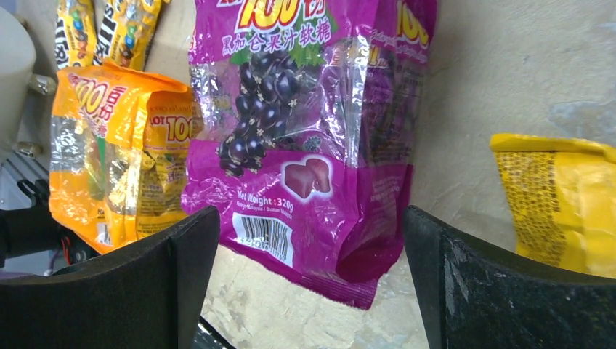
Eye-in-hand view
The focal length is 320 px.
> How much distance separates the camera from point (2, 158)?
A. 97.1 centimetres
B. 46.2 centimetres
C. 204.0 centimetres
B. 46.2 centimetres
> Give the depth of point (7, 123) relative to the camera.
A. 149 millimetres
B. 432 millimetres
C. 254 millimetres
B. 432 millimetres
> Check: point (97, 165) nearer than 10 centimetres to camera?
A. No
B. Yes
A. No
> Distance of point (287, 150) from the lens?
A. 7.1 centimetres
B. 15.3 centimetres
B. 15.3 centimetres
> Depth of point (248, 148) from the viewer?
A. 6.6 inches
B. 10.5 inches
A. 6.6 inches
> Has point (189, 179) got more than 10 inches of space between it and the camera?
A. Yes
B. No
B. No
